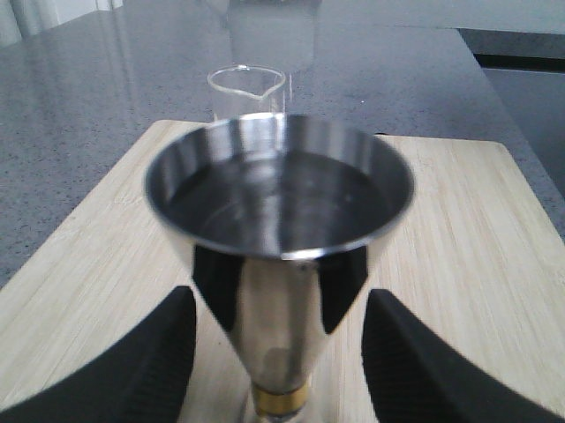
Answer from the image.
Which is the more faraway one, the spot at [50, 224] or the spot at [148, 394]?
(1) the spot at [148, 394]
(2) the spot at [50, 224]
2
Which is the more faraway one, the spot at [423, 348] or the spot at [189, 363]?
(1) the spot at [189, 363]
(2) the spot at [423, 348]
1
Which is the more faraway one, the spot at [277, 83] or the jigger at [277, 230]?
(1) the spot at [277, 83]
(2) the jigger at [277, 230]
1
